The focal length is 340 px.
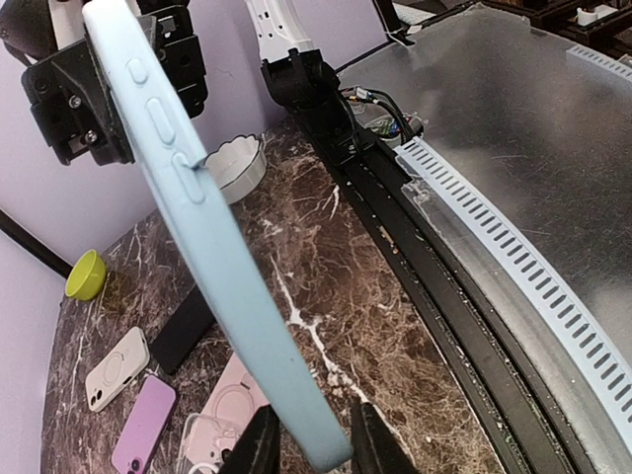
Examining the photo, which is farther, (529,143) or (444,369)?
(529,143)

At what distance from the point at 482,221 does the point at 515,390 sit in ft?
0.553

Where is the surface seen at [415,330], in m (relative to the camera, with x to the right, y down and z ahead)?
(0.096, 0.082, 0.285)

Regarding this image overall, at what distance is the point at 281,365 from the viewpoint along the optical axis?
0.075 meters

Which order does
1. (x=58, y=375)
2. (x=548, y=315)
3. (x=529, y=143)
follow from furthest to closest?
(x=58, y=375)
(x=529, y=143)
(x=548, y=315)

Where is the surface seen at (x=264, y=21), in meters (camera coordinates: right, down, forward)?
(-0.058, -0.286, 0.382)

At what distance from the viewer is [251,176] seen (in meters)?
0.511

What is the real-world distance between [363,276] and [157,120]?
30.1 cm

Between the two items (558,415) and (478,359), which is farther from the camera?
(478,359)

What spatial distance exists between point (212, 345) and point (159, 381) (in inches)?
3.62

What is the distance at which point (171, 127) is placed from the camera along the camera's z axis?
2.54 inches

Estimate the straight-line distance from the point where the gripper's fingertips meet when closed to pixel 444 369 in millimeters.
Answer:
201

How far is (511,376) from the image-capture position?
0.220 m

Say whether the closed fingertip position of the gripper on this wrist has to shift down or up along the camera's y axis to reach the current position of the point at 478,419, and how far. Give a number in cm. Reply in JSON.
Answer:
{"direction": "down", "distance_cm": 8.7}

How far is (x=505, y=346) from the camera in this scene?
23.6cm

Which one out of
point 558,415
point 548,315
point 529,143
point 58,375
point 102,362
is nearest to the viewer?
point 558,415

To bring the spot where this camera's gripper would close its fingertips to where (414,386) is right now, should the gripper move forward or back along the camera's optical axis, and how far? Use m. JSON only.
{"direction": "forward", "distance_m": 0.162}

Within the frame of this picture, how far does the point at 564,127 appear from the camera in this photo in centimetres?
31.7

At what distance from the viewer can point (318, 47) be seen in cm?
63.4

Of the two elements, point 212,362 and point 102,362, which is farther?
point 102,362

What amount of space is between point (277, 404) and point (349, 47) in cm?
73.2

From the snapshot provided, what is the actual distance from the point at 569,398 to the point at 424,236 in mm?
214

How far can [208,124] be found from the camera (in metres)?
0.662

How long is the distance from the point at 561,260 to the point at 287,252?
30.5 cm

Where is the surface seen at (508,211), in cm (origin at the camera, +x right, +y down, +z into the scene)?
(20.2, -2.6, 30.2)

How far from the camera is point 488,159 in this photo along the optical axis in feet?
1.147

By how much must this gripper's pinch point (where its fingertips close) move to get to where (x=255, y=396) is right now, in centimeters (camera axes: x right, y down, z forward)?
(-5.3, 9.9, 20.9)
